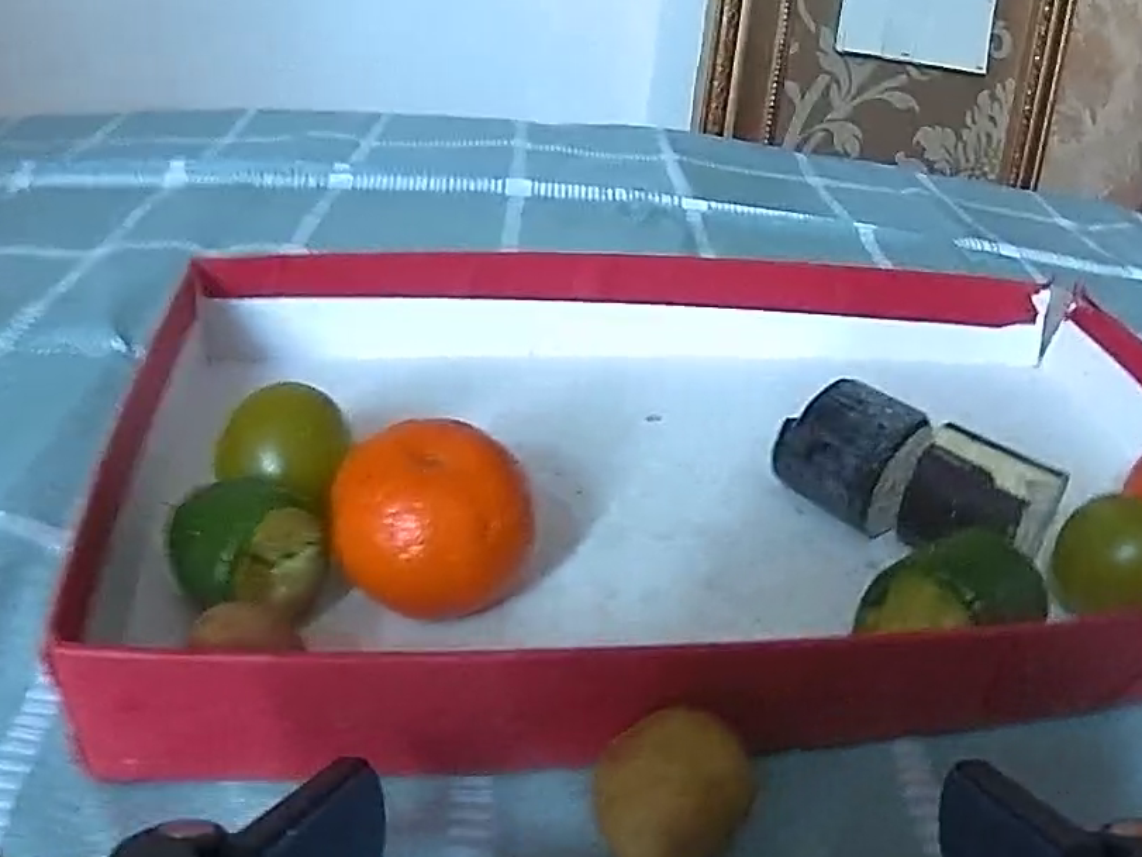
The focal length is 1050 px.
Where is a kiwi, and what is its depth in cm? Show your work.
Position in the image: (676, 794)
Endpoints: (610, 856), (734, 731)
Span in the image = √((734 - 610)² + (856 - 731)²) = 176 px
Physical span ≈ 2.9 cm
Distance from the camera = focal length · physical span / span in the image = 1050 · 2.9 / 176 = 17.3 cm
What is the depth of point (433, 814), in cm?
17.9
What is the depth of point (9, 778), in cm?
16.5
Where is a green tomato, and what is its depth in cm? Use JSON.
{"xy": [1115, 554], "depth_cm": 24.2}
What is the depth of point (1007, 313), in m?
0.38
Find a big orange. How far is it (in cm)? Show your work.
Position in the image: (433, 516)
Endpoints: (328, 519), (534, 519)
Span in the image = 534 - 328 = 206 px
Physical span ≈ 4.2 cm
Distance from the camera = focal length · physical span / span in the image = 1050 · 4.2 / 206 = 21.4 cm
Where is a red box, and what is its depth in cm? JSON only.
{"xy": [697, 678], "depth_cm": 18.1}
